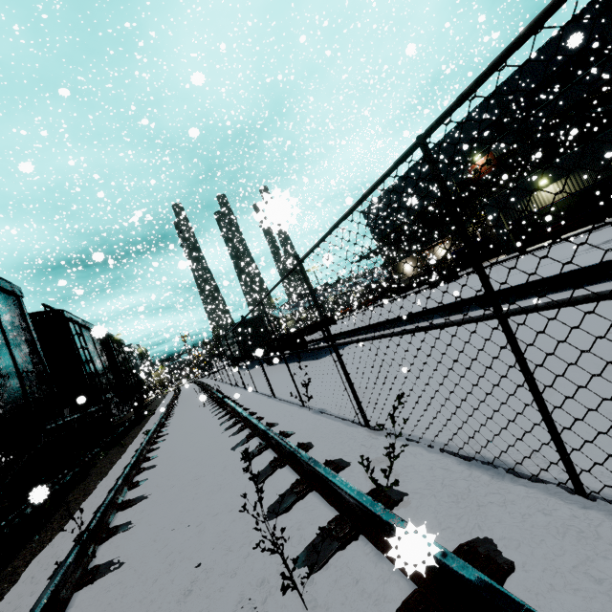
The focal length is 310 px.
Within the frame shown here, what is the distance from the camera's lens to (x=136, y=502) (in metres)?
3.95

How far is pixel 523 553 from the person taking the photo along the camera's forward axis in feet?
4.36

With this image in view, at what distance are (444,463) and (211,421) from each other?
21.3 feet

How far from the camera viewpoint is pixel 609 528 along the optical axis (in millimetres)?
1325

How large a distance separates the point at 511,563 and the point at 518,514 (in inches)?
13.9

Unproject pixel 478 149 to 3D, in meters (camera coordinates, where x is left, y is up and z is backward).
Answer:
(-18.40, 16.67, -32.62)

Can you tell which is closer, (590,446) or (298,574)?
(298,574)

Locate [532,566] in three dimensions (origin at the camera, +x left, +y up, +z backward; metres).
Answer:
(-0.94, -1.08, -1.27)

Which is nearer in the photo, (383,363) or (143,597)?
(143,597)

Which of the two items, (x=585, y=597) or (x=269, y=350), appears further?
(x=269, y=350)

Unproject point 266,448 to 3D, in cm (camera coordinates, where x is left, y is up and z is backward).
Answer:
(51, -182, -390)

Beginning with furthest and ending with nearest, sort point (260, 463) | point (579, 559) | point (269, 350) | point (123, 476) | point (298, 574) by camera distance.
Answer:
point (269, 350), point (123, 476), point (260, 463), point (298, 574), point (579, 559)

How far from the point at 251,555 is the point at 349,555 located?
31.2 inches

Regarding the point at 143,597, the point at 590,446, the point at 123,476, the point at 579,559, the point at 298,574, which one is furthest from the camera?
the point at 123,476

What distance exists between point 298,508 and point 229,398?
7796 millimetres

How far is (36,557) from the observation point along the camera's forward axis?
12.6 feet

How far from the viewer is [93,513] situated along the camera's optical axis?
4.41 metres

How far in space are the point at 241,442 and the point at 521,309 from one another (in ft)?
14.0

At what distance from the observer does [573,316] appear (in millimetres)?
5535

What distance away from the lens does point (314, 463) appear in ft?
8.27

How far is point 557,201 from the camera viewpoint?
21.6m

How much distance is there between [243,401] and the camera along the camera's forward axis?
27.3 ft

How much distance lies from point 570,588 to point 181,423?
9.66m
